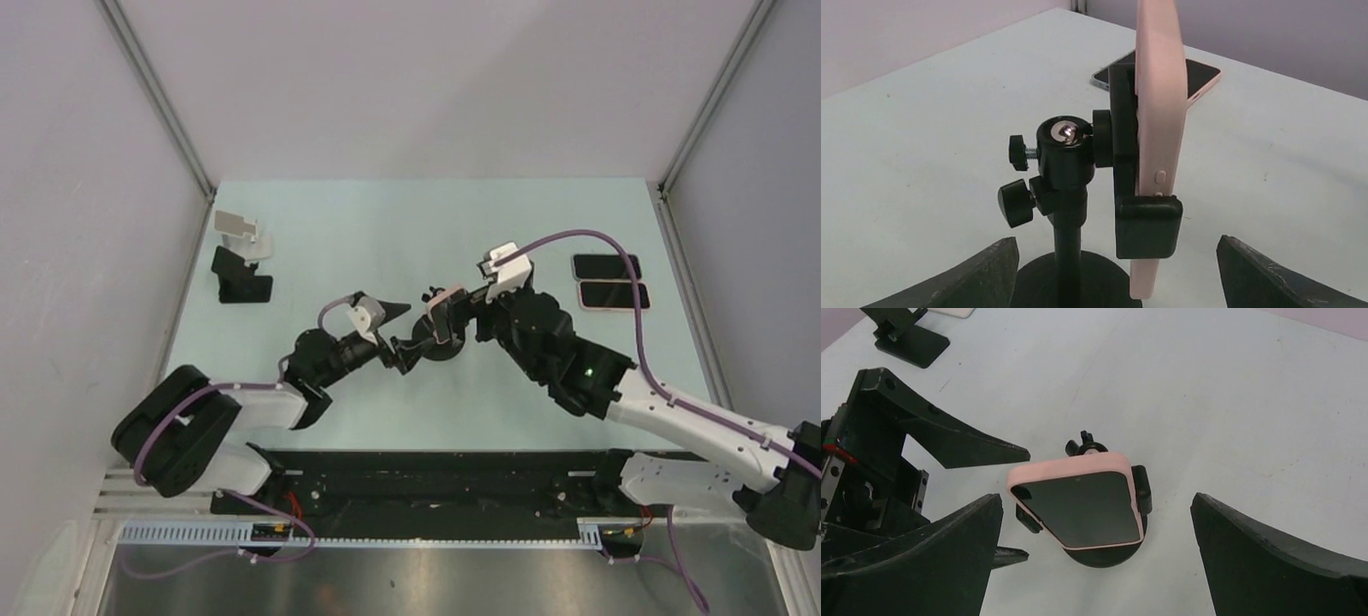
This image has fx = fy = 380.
Operator: In the approach direction, what's the distance between the fingertips and the phone stand @ (x=1068, y=243)?
Robot: 0.036 metres
Operator: how far sideways is the phone stand @ (x=1068, y=243) from the tool tip
Robot: left by 0.030 metres
